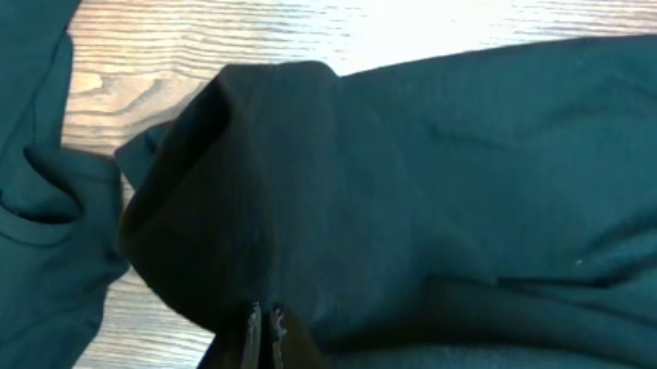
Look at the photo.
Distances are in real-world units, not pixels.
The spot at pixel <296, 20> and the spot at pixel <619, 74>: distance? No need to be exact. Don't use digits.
Twenty-one centimetres
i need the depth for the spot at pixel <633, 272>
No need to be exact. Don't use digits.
Thirty-five centimetres
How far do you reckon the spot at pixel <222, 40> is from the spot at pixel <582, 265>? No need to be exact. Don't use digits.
Twenty-seven centimetres
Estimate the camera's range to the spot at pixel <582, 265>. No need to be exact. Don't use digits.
Thirty-four centimetres
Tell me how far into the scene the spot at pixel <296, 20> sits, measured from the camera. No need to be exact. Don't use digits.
Thirty-two centimetres
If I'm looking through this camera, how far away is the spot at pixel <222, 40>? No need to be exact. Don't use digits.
Thirty-two centimetres
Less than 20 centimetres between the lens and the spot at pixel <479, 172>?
No
